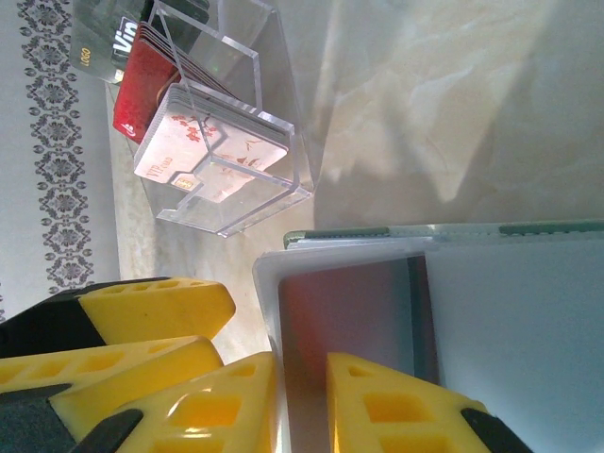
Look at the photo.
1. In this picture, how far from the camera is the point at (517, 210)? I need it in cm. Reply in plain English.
The depth of the point at (517, 210) is 9.8 centimeters.
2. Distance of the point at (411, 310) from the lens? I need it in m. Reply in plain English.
The point at (411, 310) is at a depth of 0.109 meters.
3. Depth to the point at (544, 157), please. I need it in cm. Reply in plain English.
Looking through the camera, the point at (544, 157) is about 9.2 centimeters away.
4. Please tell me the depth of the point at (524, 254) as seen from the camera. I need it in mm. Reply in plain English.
In this image, the depth of the point at (524, 254) is roughly 93 millimeters.
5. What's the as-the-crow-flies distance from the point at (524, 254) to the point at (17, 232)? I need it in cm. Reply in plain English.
The distance of the point at (524, 254) from the point at (17, 232) is about 71.6 centimeters.
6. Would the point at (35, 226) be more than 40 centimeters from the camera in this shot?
Yep
